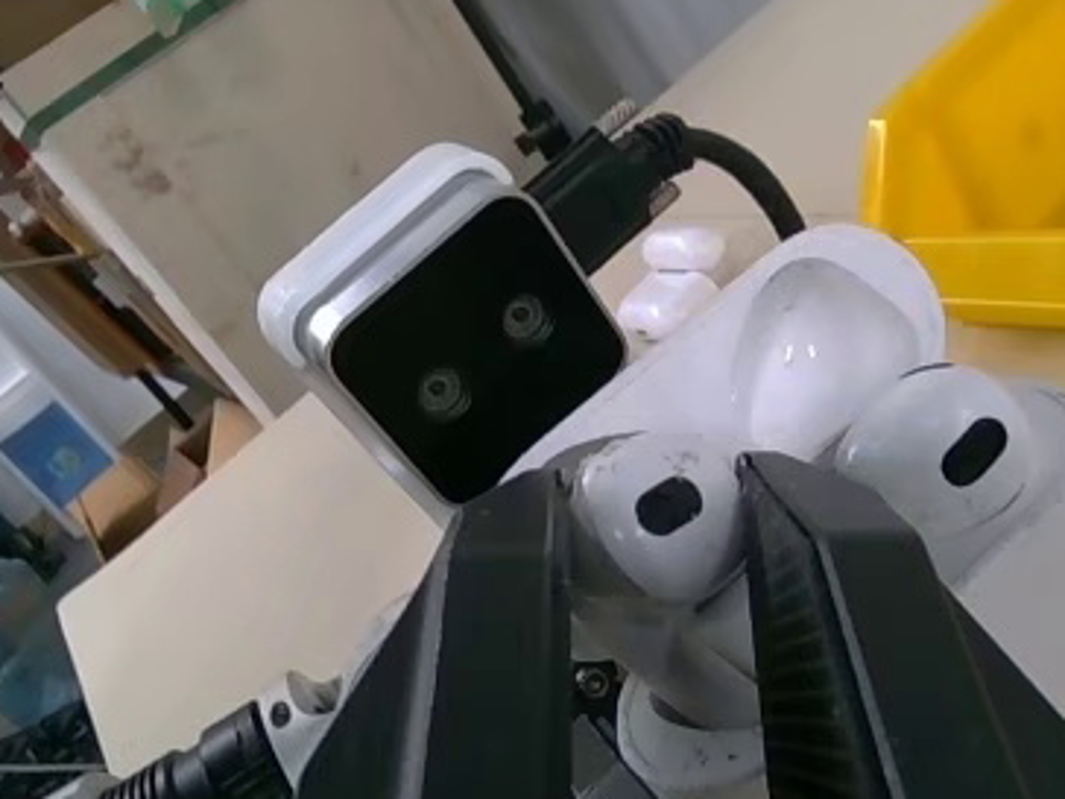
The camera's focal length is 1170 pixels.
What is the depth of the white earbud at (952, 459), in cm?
12.6
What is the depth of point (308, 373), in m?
0.190
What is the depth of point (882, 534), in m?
0.079
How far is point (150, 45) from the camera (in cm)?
108.9
